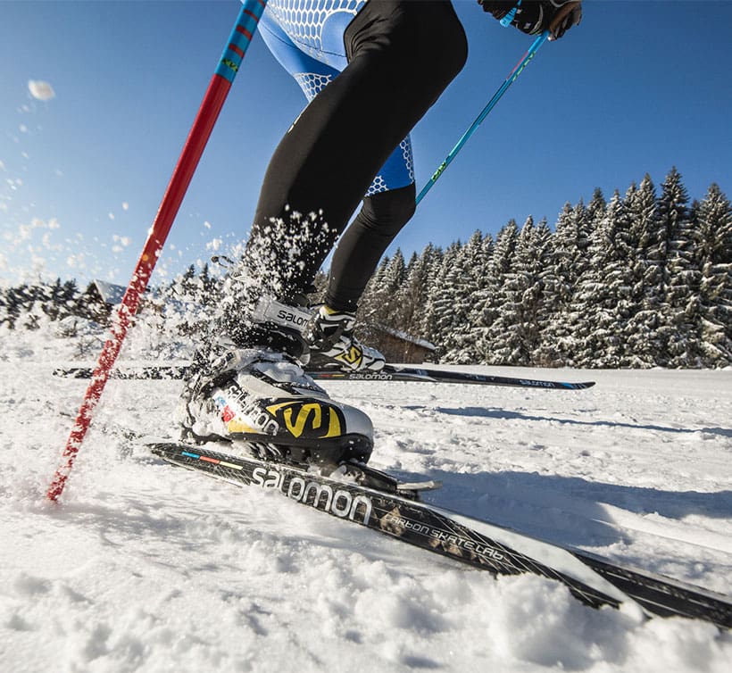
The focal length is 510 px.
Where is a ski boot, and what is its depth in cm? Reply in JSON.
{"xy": [271, 399], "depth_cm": 74.7}
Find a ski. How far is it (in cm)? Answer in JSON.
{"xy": [335, 373], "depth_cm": 182.2}
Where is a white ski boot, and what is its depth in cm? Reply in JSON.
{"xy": [338, 343], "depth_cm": 131.7}
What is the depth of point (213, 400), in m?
0.810
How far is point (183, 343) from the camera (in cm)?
90.1
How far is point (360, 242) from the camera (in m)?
1.144
